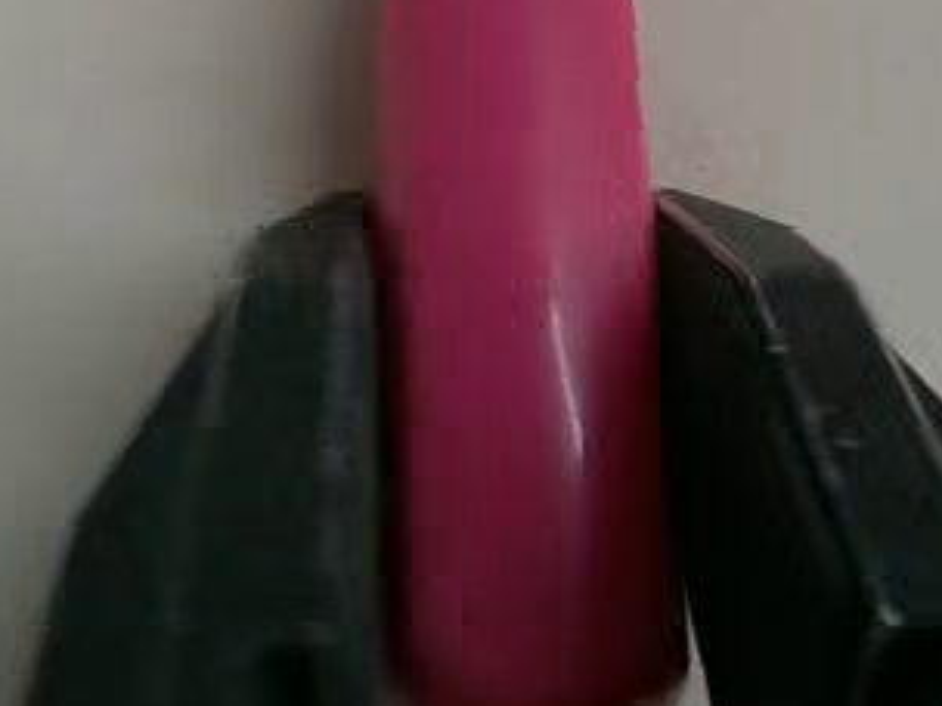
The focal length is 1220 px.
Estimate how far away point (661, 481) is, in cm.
7.9
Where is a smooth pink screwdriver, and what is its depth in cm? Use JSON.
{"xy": [540, 651], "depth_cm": 7.3}
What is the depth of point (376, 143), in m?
0.10
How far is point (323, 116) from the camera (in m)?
0.10
